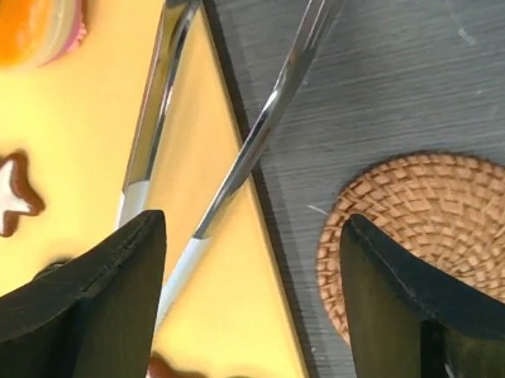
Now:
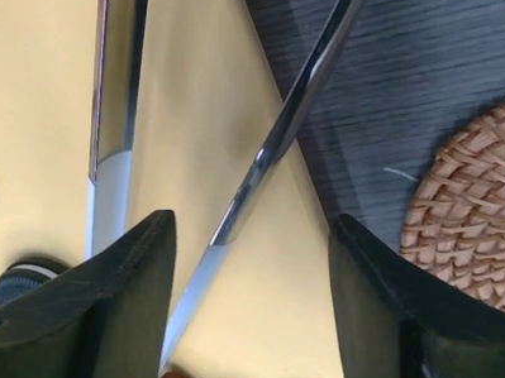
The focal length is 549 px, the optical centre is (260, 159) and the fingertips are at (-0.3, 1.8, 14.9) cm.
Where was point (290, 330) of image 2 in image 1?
[242, 323]
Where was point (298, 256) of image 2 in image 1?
[251, 266]
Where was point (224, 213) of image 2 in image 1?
[200, 221]
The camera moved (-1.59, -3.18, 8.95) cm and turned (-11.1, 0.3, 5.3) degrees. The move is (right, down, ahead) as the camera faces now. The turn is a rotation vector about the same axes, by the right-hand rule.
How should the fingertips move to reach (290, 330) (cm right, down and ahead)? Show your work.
Same point in image 1: (242, 323)
Lens distortion: small
Without the rotation = (242, 323) rotated by (11.1, -0.3, -5.3) degrees = (250, 213)
Disparity in y = 213 - 330 = -117 px
Pixels from centre = 213 - 159 = 54 px
Depth = (focal length * move down - pixels from centre * move ahead) / disparity = (549 * (-3.18) - 54 * 8.95) / (-117) = (-1745.82 - 483.3) / (-117) = -2229.12 / (-117) = 19.1 cm
Right of the camera = (x - centre x) * depth / focal length = (290 - 260) * 19.1 / 549 = 1.0 cm
Down from the camera = (y - centre y) * depth / focal length = (330 - 159) * 19.1 / 549 = 5.9 cm
Offset = (right, down, depth) - fingertips = (1.0, 5.9, 19.1) - (-0.3, 1.8, 14.9) = (1.3, 4.1, 4.2) cm
If I closed now, would that point be between the fingertips? no
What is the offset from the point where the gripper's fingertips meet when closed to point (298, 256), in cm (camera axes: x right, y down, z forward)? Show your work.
Same point in image 1: (251, 266)
Lens distortion: small
Without the rotation = (251, 266) rotated by (11.1, -0.3, -5.3) degrees = (253, 159)
Disparity in y = 159 - 256 = -97 px
Pixels from centre = 159 - 159 = 0 px
Depth = (focal length * move down - pixels from centre * move ahead) / disparity = (549 * (-3.18) - 0 * 8.95) / (-97) = (-1745.82 - 0) / (-97) = -1745.82 / (-97) = 18.0 cm
Right of the camera = (x - centre x) * depth / focal length = (298 - 260) * 18.0 / 549 = 1.2 cm
Down from the camera = (y - centre y) * depth / focal length = (256 - 159) * 18.0 / 549 = 3.2 cm
Offset = (right, down, depth) - fingertips = (1.2, 3.2, 18.0) - (-0.3, 1.8, 14.9) = (1.5, 1.4, 3.1) cm
If I closed now, would that point be between the fingertips? no
